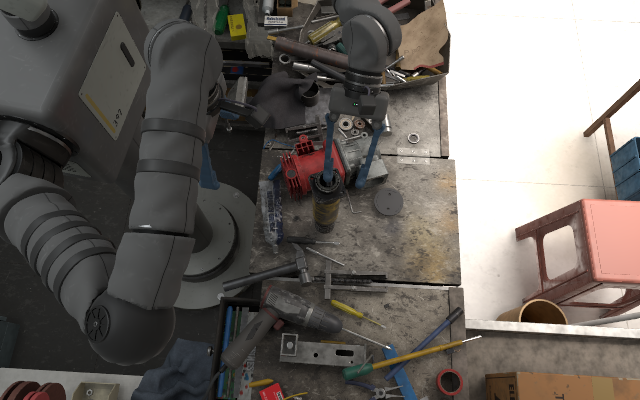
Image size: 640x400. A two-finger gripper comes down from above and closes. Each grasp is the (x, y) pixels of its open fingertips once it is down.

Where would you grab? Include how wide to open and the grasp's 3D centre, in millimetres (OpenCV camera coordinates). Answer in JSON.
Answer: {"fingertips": [[257, 226], [288, 220]], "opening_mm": 76, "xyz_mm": [-115, 58, 1181]}

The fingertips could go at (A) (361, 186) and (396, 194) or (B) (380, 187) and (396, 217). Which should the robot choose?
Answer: B

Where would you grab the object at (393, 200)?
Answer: [[372, 195], [405, 209]]

